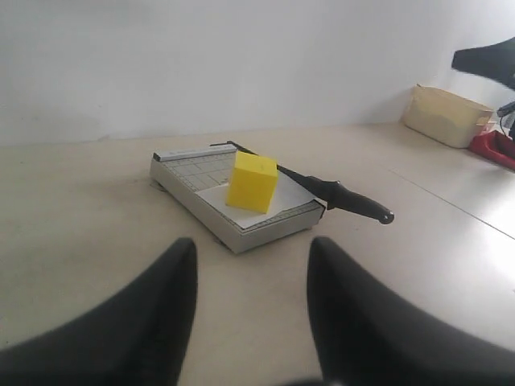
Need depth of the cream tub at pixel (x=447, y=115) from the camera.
51.0 in
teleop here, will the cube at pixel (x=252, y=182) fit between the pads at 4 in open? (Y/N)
Y
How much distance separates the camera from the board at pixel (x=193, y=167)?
24.3 in
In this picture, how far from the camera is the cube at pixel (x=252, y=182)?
20.7 in
